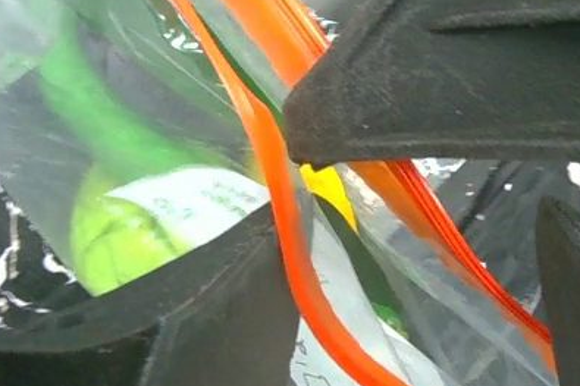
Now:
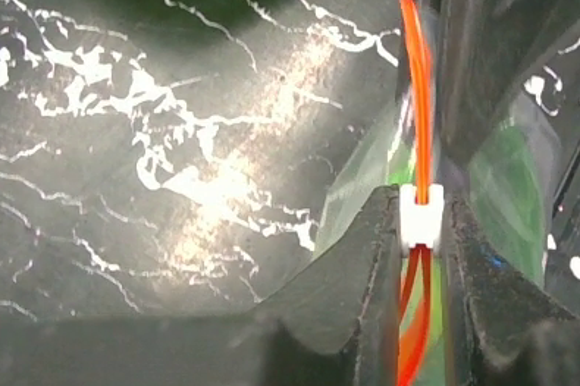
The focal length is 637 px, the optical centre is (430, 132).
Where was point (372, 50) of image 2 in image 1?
out of view
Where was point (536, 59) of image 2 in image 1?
moved
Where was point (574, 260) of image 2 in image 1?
[575, 164]
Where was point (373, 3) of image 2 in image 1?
out of view
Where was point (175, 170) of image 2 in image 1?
out of view
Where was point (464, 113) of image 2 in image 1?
moved
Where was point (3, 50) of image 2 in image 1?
out of view
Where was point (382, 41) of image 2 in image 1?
out of view
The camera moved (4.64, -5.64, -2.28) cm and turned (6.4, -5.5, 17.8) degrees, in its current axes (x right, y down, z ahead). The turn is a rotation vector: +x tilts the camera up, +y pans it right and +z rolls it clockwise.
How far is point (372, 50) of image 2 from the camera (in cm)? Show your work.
Same point in image 1: out of view, so can't triangulate
Depth by eye ≈ 43.2 cm
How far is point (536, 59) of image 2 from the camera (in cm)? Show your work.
Same point in image 1: it moved, so can't triangulate
Depth by eye ≈ 16.6 cm
